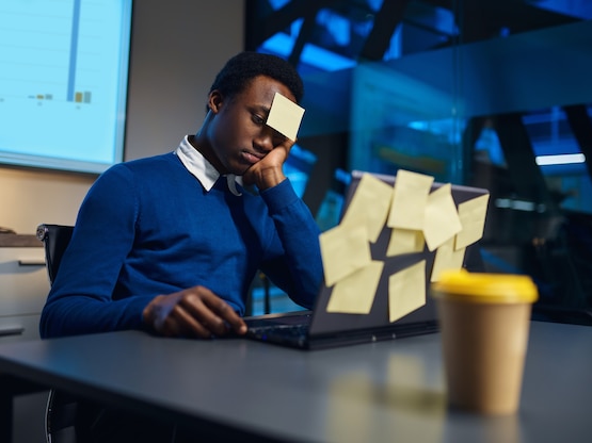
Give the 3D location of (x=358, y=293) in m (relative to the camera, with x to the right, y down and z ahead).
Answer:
(0.08, 0.09, 0.75)

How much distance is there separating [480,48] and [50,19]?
1768mm

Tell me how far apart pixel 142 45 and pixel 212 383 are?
8.54 ft

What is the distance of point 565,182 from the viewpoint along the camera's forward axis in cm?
215

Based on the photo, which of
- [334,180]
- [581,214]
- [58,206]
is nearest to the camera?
[581,214]

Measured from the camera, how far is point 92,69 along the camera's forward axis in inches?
98.8

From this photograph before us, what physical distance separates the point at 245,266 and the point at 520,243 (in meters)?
1.34

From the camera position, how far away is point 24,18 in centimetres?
229

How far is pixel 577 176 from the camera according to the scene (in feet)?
7.01

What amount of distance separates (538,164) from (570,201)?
189mm

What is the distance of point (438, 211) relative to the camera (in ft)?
2.64

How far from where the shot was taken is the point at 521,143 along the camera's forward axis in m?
2.27

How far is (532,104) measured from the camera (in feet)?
7.35

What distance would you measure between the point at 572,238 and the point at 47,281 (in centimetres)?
192

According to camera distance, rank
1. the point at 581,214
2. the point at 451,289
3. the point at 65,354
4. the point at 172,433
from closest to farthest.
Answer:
1. the point at 451,289
2. the point at 65,354
3. the point at 172,433
4. the point at 581,214

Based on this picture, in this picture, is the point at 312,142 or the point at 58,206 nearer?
the point at 58,206

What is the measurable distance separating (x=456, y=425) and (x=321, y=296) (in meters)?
0.28

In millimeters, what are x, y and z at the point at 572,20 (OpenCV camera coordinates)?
(1039, -756, 2181)

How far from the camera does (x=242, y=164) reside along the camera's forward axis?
1.35m

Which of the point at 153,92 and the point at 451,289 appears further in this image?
the point at 153,92

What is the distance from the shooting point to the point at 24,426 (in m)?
1.91

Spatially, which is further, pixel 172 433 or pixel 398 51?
pixel 398 51

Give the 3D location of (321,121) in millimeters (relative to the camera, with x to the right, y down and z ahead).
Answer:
(133, -520, 3027)
